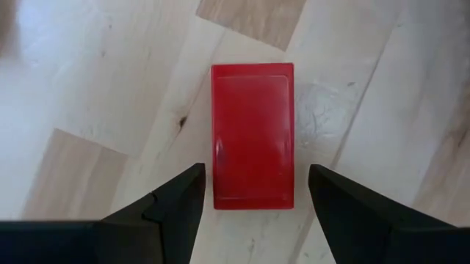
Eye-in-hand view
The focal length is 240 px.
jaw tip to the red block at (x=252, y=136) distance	2.1 cm
